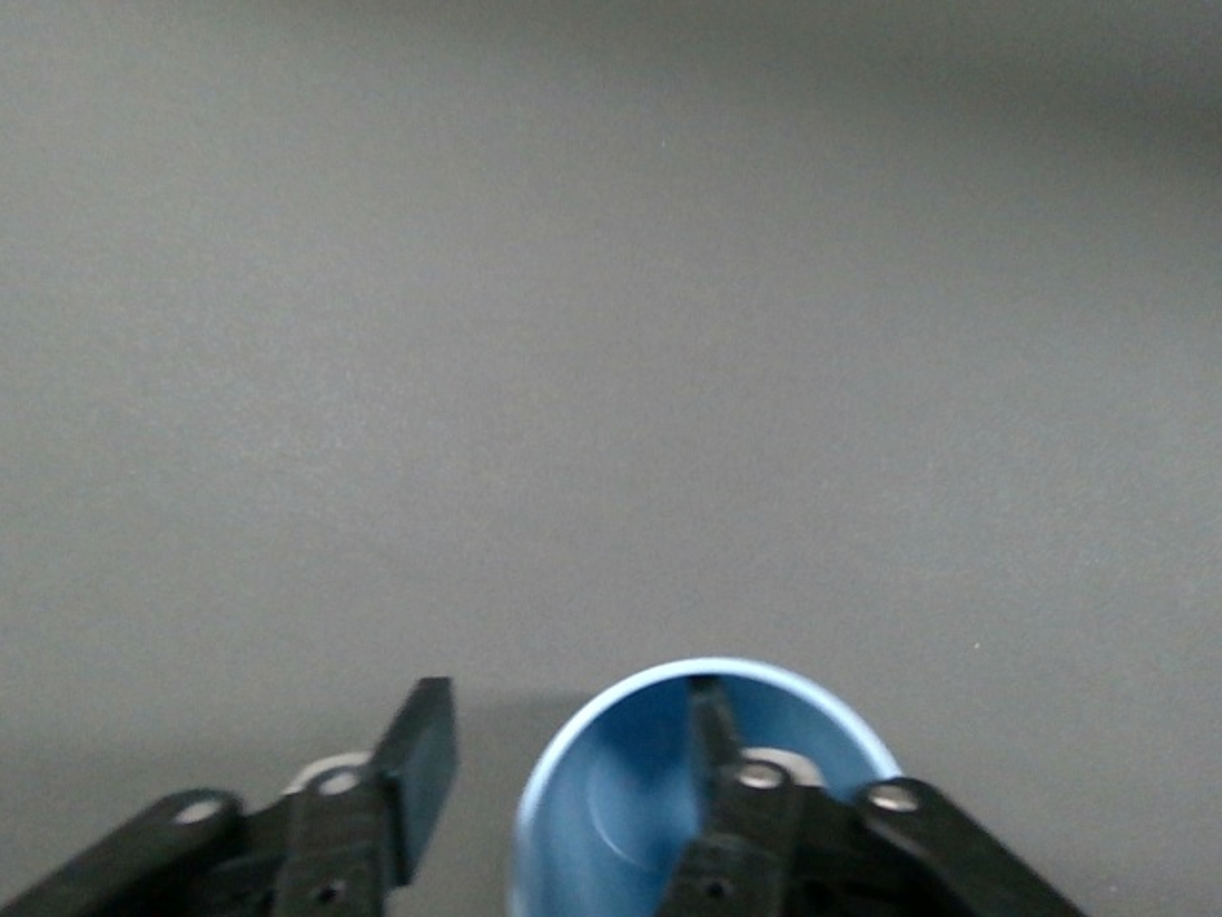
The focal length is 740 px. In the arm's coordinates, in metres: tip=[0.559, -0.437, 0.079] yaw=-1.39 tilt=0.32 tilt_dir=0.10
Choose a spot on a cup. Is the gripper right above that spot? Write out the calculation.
Cup: at (611, 812)
Going straight down, the gripper lands at: (573, 736)
Gap right in the picture ≈ 0.009 m
Gap up in the picture ≈ -0.023 m
Picture right, in the arm's axes = (cos(yaw), sin(yaw)) = (cos(-1.39), sin(-1.39)) = (0.180, -0.984)
Picture up, in the arm's axes = (-sin(yaw), cos(yaw)) = (0.984, 0.180)
Move = gap right × picture right + gap up × picture up = 0.009 × (0.180, -0.984) + (-0.023) × (0.984, 0.180) = (-0.021, -0.013) m
New position = tip + move = (0.559, -0.437) + (-0.021, -0.013) = (0.538, -0.450) m
Length of the move = √((-0.021)² + (-0.013)²) = 0.025 m
Lined up (within 0.02 m)? 0.025 ≥ 0.02, so no
